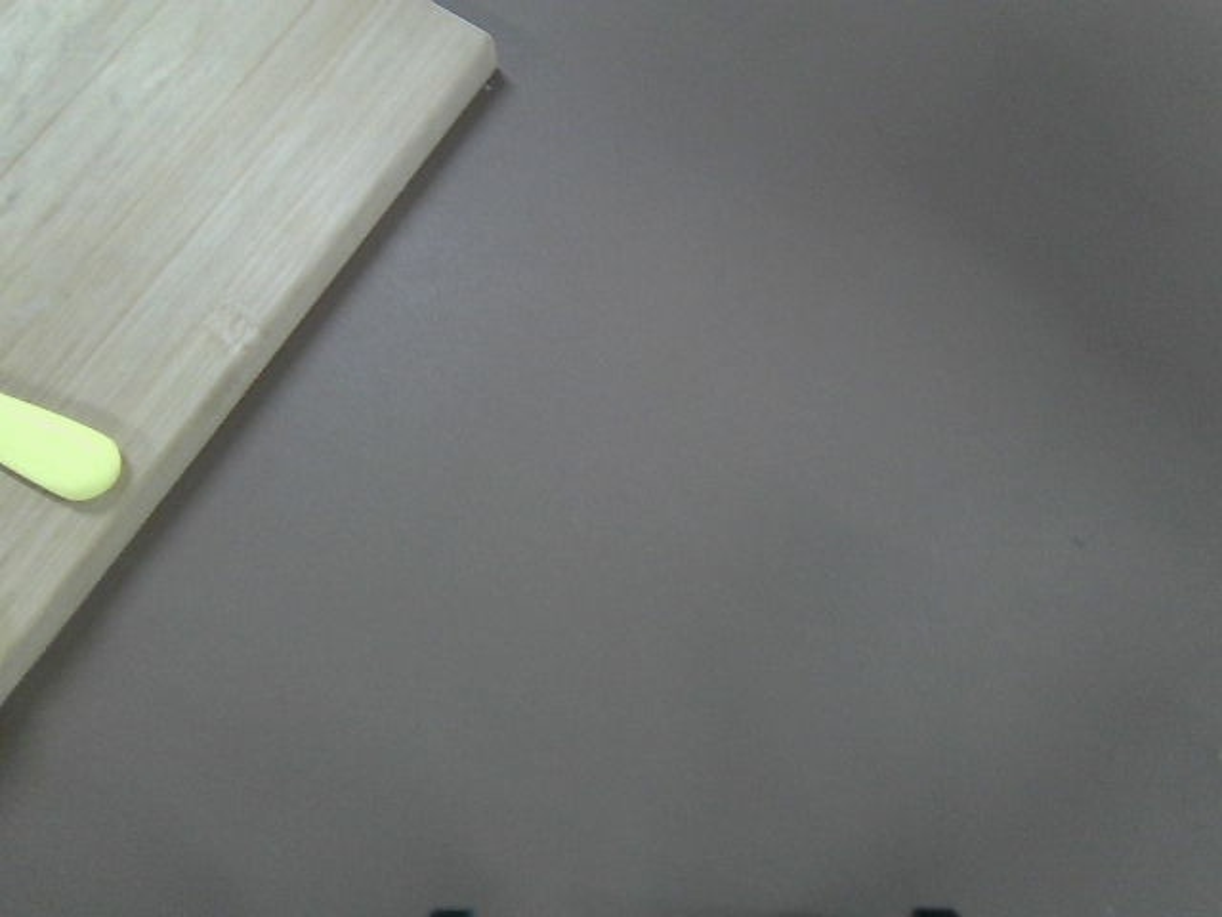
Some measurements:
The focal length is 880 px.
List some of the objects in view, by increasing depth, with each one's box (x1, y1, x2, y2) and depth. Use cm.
- yellow-green handled utensil: [0, 394, 122, 501], 26.9 cm
- wooden cutting board: [0, 0, 495, 699], 30.3 cm

